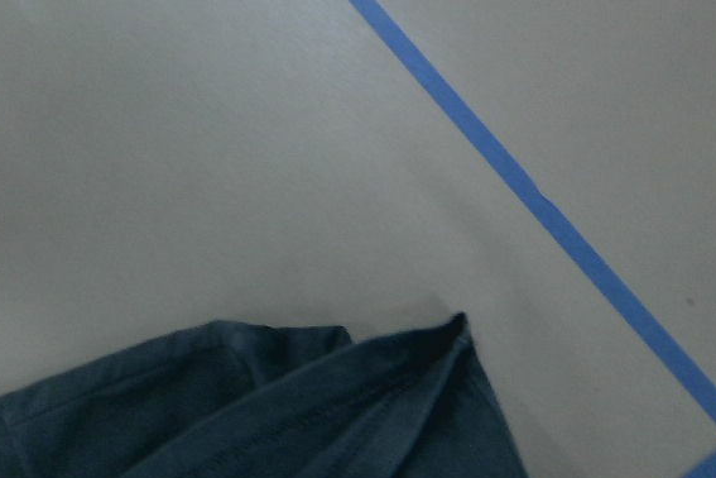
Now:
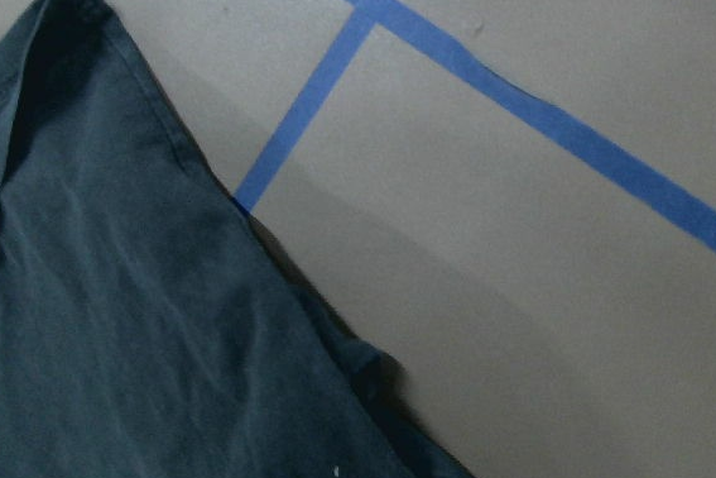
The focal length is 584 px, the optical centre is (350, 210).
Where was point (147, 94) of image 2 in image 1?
[515, 454]
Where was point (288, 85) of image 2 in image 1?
out of view
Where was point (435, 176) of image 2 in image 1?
out of view
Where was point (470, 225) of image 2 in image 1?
out of view
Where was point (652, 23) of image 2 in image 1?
out of view
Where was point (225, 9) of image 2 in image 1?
[599, 391]
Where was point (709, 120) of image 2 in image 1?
out of view
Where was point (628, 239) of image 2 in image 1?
out of view
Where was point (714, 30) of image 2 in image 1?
out of view
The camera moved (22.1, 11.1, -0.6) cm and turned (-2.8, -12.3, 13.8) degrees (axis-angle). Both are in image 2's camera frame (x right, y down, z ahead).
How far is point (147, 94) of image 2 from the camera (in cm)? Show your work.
Same point in image 1: (515, 454)
Lens distortion: small
Without the rotation = (515, 454) rotated by (2.8, 12.3, -13.8) degrees = (713, 378)
Disparity in x = 713 − 147 = 566 px
Pixels from centre = 713 − 350 = 363 px
Depth = (focal length × move right − pixels from centre × move ahead) ÷ disparity = (584 × 22.1 − 363 × (-0.6)) ÷ 566 = (12906.4 − (-217.8)) ÷ 566 = 13124.2 ÷ 566 = 23.2 cm
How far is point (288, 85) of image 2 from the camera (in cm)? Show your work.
Same point in image 1: out of view, so can't triangulate
Depth ≈ 21.9 cm
